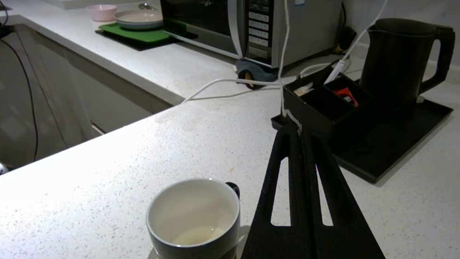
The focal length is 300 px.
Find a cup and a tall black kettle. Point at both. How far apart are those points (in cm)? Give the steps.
Cup: at (194, 210), depth ~ 33.6 cm
Tall black kettle: at (403, 37), depth ~ 55.2 cm
Difference in the image plane ~ 43.1 cm
Depth difference = 55.2 - 33.6 = 21.6 cm
Total distance = sqrt(difference in the image plane**2 + depth difference**2) = sqrt(43.1**2 + 21.6**2) = 48.2 cm
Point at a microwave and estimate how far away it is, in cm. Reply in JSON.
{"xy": [222, 13], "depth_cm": 79.4}
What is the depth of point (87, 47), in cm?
94.3
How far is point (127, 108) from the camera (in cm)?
98.5
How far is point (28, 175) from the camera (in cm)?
45.7
